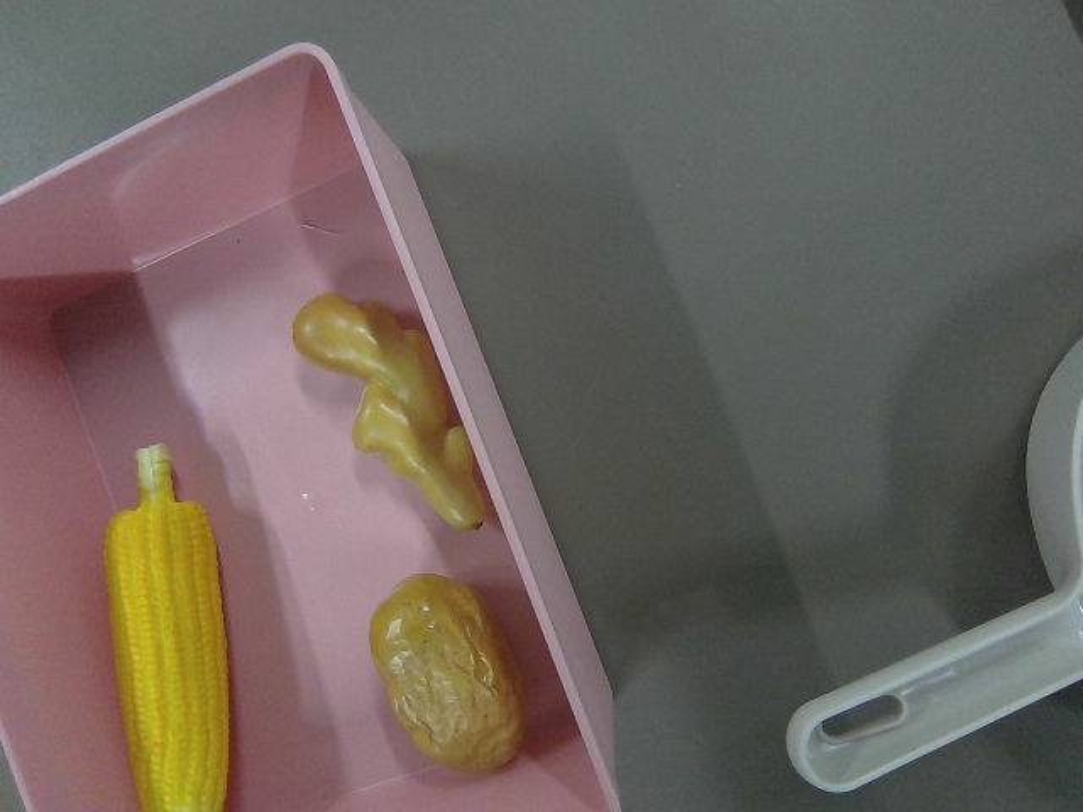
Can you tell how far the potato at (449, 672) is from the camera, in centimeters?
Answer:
34.2 cm or so.
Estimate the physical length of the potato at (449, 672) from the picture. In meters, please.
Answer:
It's 0.093 m long.
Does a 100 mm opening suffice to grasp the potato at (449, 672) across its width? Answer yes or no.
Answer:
Yes.
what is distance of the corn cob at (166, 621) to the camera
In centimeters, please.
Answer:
The depth is 37.2 cm.
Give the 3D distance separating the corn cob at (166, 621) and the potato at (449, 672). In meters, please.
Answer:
~0.141 m
